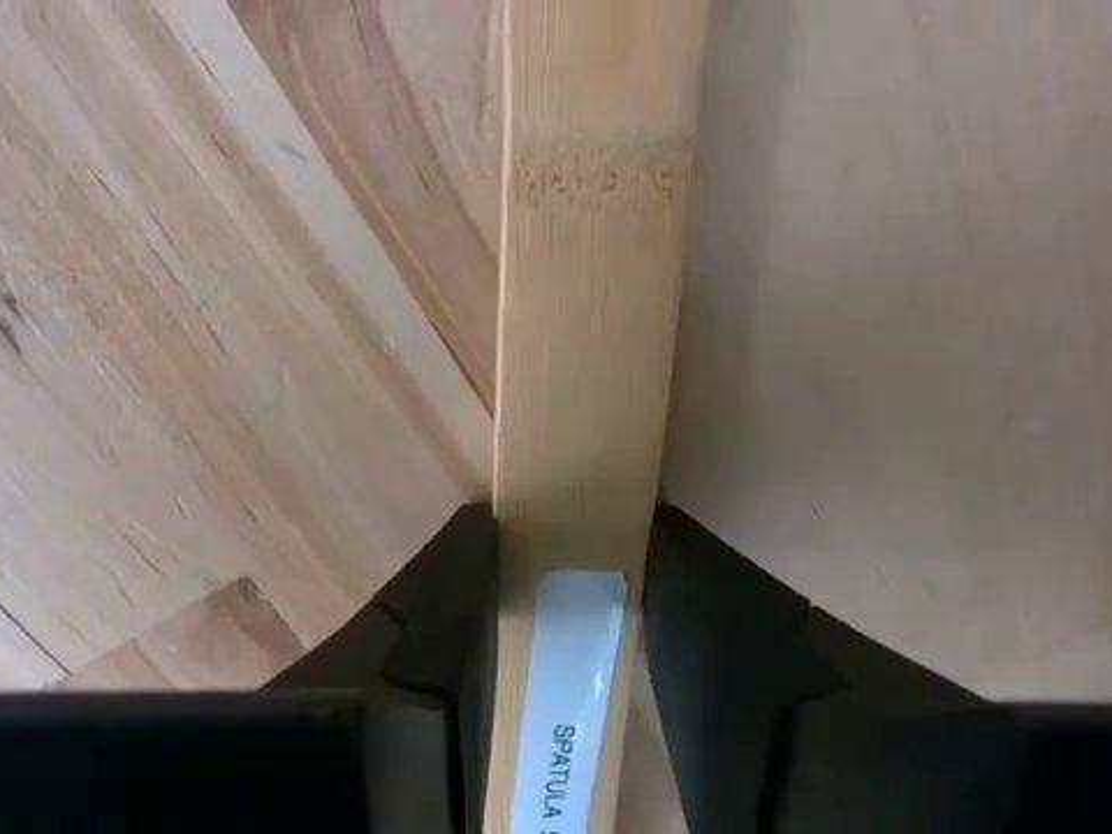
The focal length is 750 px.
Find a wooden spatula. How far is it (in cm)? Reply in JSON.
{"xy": [594, 302], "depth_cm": 8.6}
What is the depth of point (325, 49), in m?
0.083
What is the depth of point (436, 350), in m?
0.094
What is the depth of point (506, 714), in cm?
10.2
